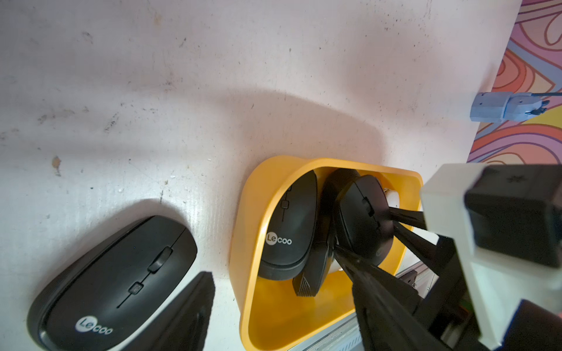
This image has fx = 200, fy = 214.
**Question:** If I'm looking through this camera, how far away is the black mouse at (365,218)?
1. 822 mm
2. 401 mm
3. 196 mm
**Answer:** 3.

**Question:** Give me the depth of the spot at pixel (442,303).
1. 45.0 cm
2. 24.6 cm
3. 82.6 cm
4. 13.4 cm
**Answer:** 4.

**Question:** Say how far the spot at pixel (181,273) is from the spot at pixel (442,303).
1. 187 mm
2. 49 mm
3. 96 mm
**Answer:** 1.

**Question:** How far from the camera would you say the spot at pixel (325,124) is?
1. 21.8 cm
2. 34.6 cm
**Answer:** 1.

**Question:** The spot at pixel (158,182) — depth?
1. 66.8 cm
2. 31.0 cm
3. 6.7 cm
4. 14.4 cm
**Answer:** 4.

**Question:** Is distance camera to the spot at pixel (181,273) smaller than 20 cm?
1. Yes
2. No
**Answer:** 1.

